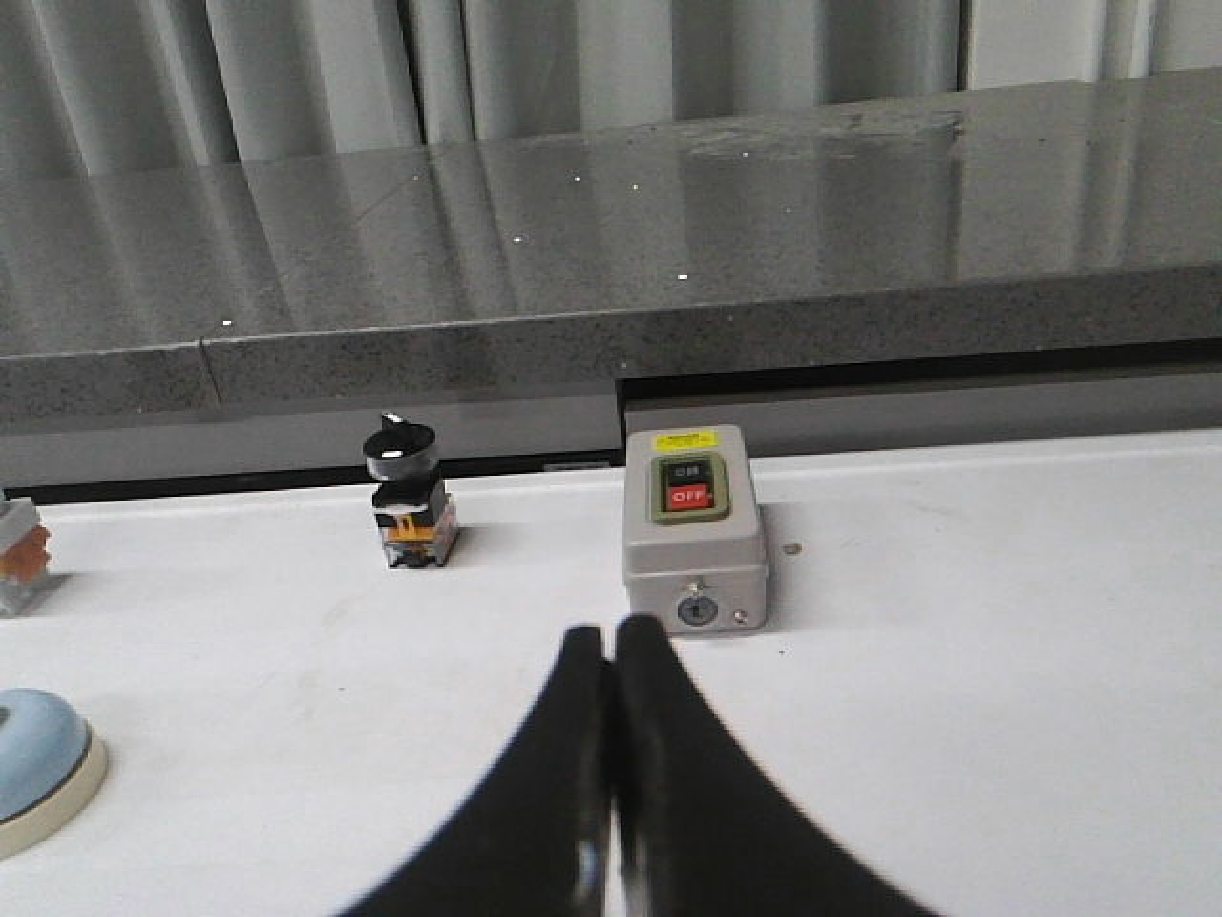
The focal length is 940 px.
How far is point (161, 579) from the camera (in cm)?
48.1
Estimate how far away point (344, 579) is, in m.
0.464
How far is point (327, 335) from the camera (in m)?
0.503
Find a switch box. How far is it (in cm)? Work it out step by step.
Pixel: (694, 530)
Endpoints: (622, 535), (760, 526)
Apparent span = √((760 − 622)² + (535 − 526)²) = 138 px
Physical span ≈ 5.5 cm
Distance from the camera = focal length × physical span / apparent span = 940 × 5.5 / 138 = 37.5 cm
